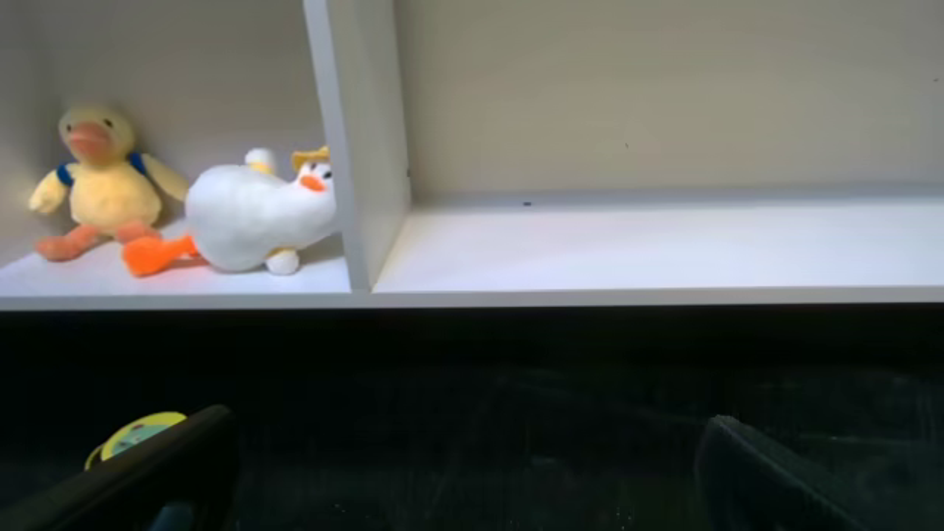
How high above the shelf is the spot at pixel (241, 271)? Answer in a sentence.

It's 0.0 cm up.

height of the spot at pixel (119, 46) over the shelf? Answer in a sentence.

Its height is 14.7 cm.

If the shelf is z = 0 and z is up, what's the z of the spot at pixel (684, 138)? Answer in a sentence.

It's 5.0 cm up.

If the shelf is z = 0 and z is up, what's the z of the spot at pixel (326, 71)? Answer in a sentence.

It's 13.4 cm up.

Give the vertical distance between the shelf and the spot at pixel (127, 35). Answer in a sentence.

It's 15.5 cm up.

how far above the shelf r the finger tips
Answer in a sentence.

The tips are 8.6 cm up.

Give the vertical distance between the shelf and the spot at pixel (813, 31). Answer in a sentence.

It's 13.5 cm up.

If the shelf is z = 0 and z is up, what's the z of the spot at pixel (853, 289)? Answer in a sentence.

It's 0.0 cm up.

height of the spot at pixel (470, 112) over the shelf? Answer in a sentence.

Its height is 8.0 cm.

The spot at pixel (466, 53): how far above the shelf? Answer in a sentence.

It's 12.9 cm up.

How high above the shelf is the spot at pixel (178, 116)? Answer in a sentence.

Its height is 8.9 cm.

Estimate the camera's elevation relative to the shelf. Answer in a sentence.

It's 16.0 cm up.

